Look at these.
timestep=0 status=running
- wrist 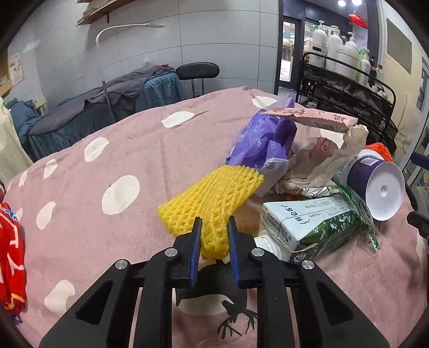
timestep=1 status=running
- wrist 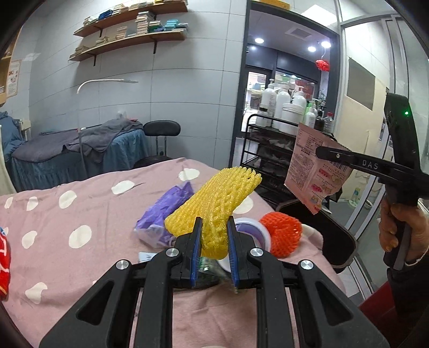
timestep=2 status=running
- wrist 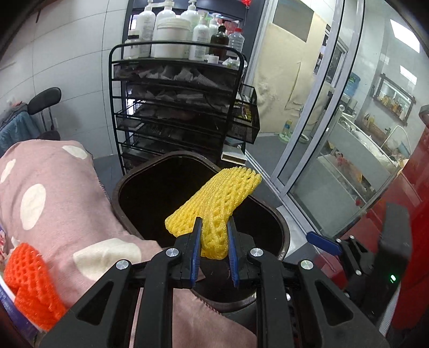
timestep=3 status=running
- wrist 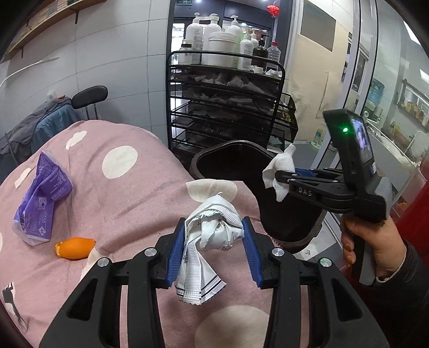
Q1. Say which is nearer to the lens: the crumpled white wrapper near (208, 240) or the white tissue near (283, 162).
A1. The crumpled white wrapper.

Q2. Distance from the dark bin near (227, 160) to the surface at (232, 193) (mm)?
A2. 248mm.

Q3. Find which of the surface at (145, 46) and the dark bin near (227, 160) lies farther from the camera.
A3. The surface at (145, 46).

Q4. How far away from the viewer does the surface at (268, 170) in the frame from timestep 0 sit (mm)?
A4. 165mm.

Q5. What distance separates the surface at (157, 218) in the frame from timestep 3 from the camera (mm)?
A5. 154mm.

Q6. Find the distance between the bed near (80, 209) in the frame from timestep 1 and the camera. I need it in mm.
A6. 321mm.

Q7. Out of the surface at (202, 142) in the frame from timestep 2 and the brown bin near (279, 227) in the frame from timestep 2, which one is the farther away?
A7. The surface at (202, 142) in the frame from timestep 2.

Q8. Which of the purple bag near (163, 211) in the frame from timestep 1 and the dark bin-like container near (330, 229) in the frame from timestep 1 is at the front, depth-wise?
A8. The purple bag.

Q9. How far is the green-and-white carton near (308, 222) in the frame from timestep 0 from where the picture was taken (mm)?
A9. 102mm.

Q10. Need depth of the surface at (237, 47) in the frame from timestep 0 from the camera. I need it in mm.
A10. 917mm.

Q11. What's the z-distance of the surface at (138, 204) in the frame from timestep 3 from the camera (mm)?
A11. 176mm.

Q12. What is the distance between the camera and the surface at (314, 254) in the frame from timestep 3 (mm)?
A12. 842mm.

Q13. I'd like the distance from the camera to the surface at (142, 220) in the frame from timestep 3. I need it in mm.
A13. 152mm.

